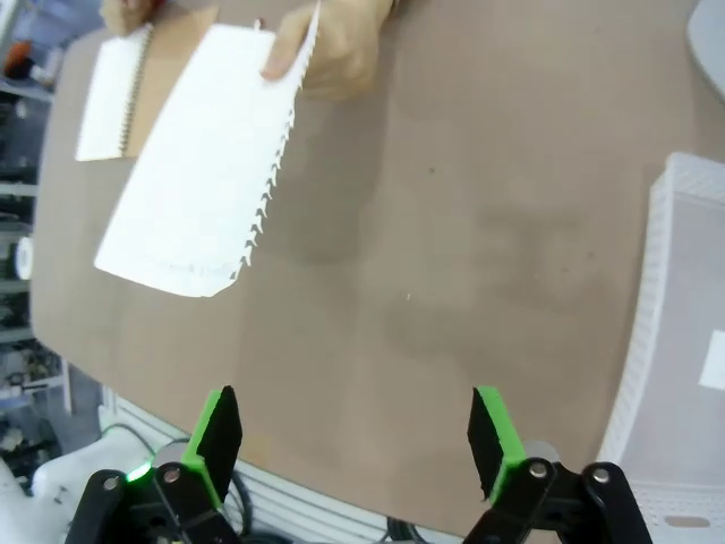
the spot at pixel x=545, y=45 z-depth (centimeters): 30
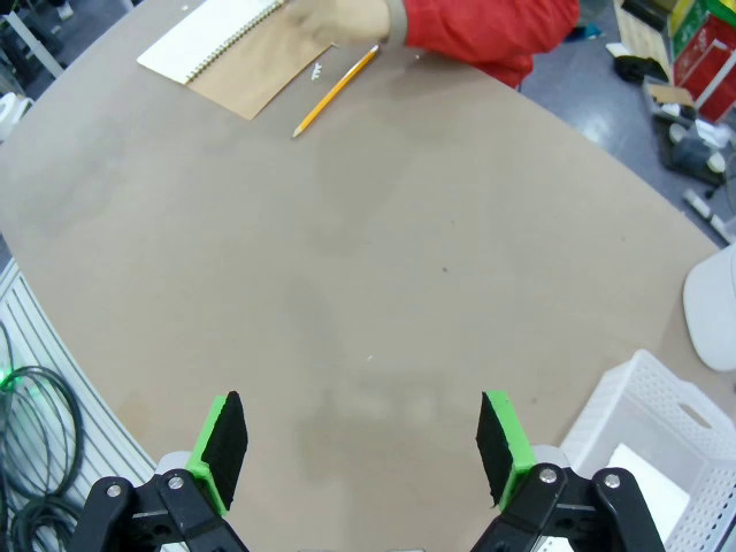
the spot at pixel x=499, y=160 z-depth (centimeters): 44
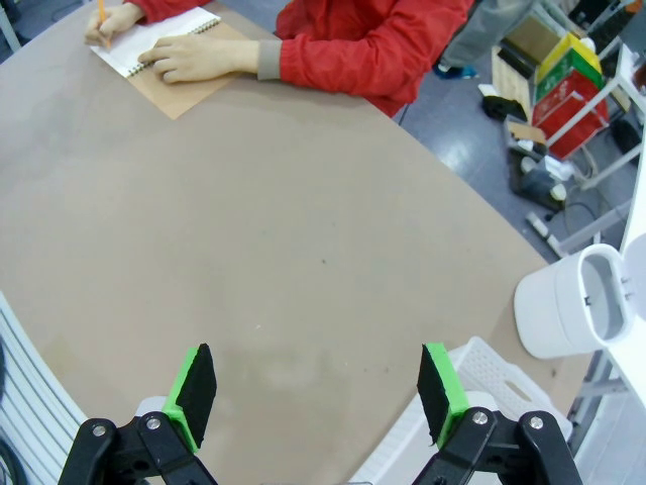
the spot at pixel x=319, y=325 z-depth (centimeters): 43
